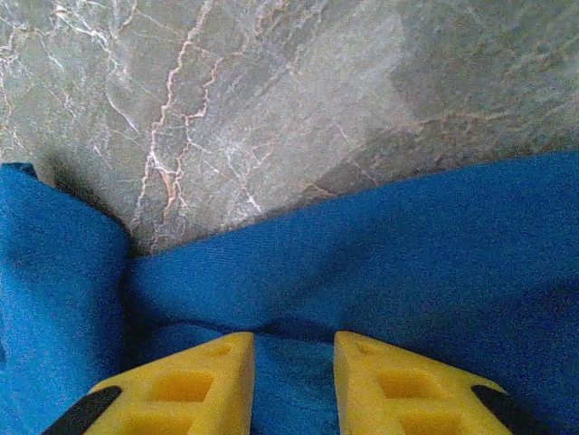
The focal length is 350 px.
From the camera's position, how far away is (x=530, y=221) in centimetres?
6.4

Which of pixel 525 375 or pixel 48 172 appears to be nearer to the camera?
pixel 525 375

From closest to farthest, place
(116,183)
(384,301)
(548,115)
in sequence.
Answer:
1. (548,115)
2. (384,301)
3. (116,183)

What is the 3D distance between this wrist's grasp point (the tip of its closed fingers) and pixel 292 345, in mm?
3

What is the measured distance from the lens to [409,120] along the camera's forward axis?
2.71 inches

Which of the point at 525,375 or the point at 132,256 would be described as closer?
the point at 525,375

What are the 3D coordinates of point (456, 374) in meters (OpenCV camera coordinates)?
(0.032, 0.031, 0.068)

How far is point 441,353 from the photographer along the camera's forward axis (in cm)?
8.0

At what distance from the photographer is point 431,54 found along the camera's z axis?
6.3 cm

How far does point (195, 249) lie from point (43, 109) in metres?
0.067

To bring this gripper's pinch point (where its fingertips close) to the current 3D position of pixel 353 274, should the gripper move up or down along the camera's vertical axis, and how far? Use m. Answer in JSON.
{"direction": "up", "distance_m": 0.021}

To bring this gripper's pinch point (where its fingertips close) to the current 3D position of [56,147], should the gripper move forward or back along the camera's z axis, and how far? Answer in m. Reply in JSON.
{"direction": "forward", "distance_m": 0.022}

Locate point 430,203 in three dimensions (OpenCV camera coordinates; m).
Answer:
(0.027, -0.002, 0.070)

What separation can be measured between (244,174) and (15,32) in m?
0.082

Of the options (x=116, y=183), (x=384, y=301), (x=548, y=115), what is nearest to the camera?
(x=548, y=115)

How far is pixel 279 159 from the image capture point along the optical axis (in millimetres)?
84

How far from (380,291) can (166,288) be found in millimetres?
65

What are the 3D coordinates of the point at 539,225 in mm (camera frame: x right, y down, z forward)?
(45, 2, 64)

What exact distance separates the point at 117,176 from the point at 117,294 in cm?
3.9

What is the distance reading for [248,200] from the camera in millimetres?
92

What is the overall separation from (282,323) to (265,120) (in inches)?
2.08

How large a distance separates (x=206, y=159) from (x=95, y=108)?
0.129 ft

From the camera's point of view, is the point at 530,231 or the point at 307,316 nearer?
the point at 530,231

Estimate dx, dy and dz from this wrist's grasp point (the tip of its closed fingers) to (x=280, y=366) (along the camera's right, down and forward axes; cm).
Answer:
(-0.4, 0.8, 0.6)

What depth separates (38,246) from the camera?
0.339ft

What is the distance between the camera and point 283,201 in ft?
0.288

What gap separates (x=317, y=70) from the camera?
72 mm
